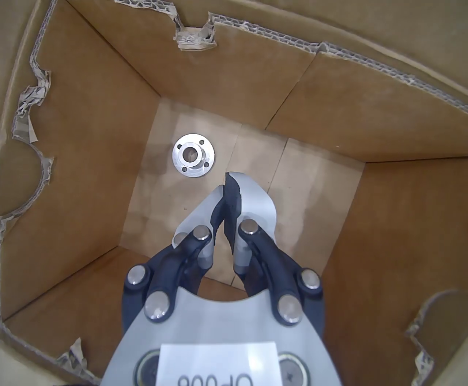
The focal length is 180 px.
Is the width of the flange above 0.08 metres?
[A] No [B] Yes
A
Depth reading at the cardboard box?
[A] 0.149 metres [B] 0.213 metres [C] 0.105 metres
A
